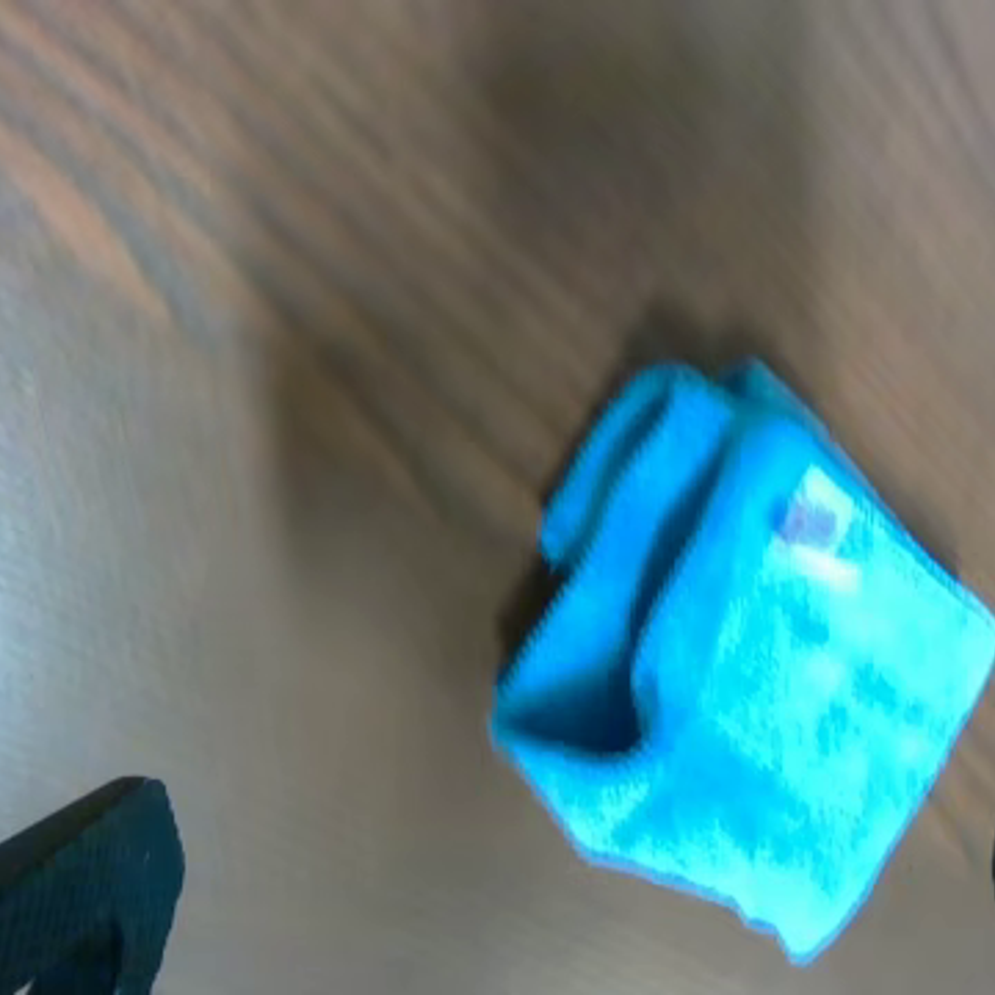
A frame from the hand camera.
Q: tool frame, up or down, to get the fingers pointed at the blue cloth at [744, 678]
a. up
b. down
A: b.
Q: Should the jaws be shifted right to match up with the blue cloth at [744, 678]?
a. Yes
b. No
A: a.
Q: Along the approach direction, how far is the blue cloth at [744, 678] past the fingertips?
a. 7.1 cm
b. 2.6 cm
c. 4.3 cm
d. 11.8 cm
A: d.
